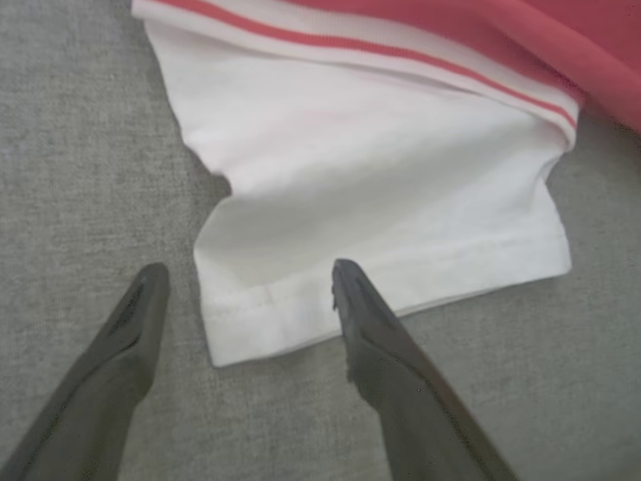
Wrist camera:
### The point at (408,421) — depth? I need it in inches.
That's 2.8 inches.

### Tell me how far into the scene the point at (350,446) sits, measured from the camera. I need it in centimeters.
It's 11.9 centimeters away.

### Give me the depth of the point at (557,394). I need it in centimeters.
Depth: 16.3 centimeters.

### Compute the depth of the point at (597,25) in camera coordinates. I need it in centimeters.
Roughly 17.0 centimeters.

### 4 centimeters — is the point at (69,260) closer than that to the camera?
nope

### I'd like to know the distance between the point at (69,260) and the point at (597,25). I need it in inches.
I get 7.8 inches.

